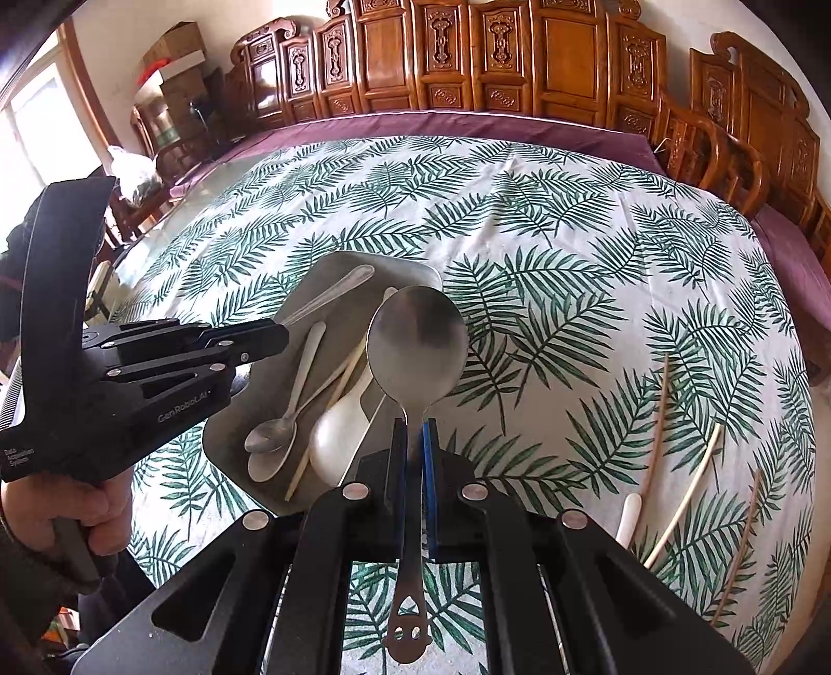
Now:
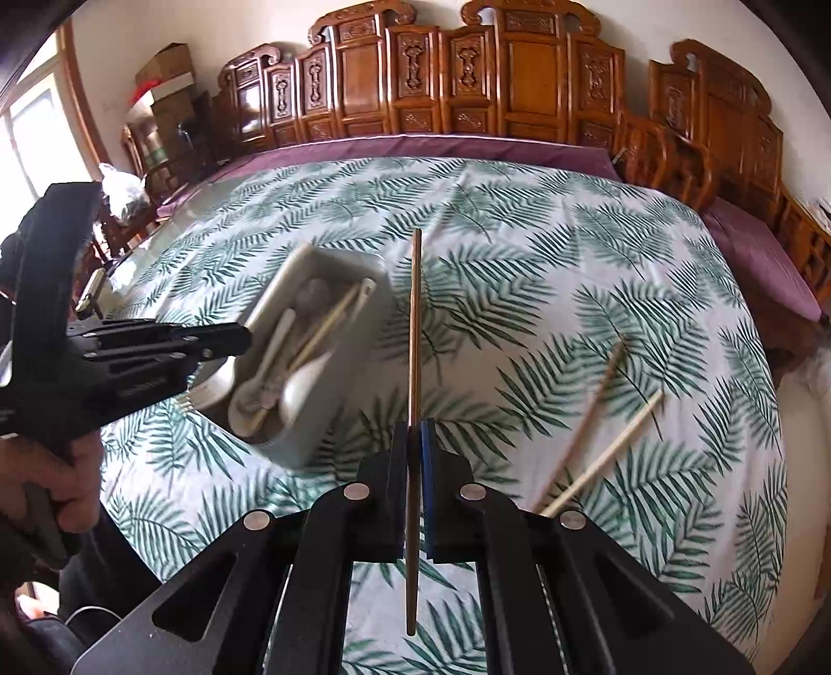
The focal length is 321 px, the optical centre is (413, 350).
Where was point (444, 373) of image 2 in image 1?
[508, 417]
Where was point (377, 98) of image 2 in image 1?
[403, 72]
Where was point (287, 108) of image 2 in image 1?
[305, 83]
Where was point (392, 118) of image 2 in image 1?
[419, 93]
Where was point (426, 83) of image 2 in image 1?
[455, 57]
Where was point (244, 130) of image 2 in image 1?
[260, 106]
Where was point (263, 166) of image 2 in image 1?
[281, 144]
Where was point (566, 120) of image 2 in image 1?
[605, 103]
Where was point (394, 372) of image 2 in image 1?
[453, 414]
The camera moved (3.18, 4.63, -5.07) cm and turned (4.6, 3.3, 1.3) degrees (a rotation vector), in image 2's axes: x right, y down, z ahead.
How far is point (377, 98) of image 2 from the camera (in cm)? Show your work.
Same point in image 1: (403, 72)
Lens distortion: too large to triangulate
Estimated depth ~ 102.4 cm
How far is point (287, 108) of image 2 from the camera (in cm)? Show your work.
Same point in image 1: (305, 83)
Lens distortion: too large to triangulate
Estimated depth ~ 115.0 cm
